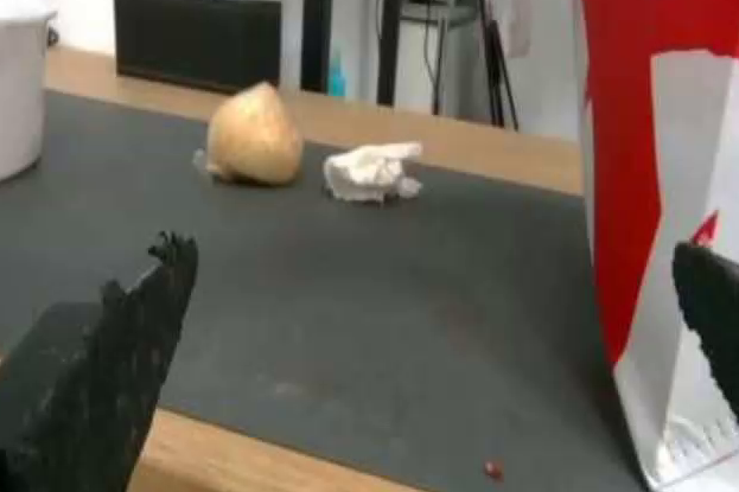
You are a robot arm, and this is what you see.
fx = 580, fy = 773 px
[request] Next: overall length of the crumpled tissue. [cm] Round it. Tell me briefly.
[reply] Approximately 7 centimeters.
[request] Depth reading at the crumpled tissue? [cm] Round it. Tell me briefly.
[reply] Roughly 48 centimeters.
